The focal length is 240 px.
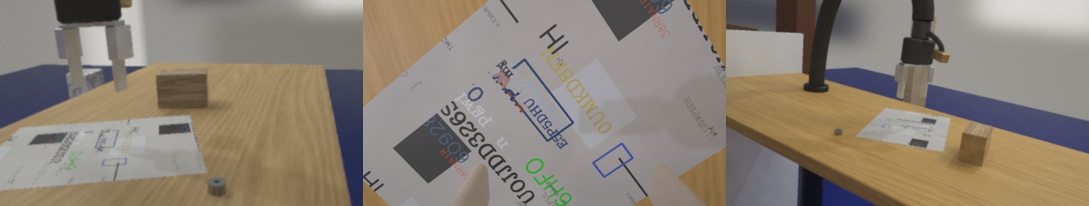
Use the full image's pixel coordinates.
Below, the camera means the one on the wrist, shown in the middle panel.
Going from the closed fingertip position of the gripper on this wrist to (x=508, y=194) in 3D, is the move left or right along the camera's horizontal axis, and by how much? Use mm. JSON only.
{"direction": "left", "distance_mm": 44}

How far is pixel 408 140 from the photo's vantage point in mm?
203

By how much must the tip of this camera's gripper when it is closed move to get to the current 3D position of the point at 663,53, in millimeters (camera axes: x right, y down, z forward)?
(80, -76, 70)

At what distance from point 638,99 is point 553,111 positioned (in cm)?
6.9

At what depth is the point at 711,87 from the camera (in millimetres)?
195

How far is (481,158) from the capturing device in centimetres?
20.8

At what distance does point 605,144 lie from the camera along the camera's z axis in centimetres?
20.6

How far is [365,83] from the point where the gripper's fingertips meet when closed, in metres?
0.177

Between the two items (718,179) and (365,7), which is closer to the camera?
(365,7)

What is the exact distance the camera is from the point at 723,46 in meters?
0.188

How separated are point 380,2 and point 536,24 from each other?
114mm

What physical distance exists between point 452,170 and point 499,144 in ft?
0.153

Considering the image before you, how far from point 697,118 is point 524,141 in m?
0.144

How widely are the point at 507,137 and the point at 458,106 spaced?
47 mm

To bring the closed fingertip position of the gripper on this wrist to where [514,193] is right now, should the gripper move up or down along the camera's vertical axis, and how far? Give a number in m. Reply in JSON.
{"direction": "down", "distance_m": 0.042}

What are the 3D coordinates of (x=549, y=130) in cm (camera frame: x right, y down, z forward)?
(0.4, 2.3, 20.2)

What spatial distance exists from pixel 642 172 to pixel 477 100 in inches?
6.07

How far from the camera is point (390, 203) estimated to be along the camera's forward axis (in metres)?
0.217

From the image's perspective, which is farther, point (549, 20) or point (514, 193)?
point (514, 193)

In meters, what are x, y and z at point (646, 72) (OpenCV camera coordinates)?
(0.080, -0.024, 0.192)

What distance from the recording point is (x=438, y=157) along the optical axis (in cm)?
20.7

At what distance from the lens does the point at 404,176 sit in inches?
8.30

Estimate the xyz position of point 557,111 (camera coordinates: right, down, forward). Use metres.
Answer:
(0.010, 0.007, 0.198)

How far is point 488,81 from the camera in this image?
19.2 cm
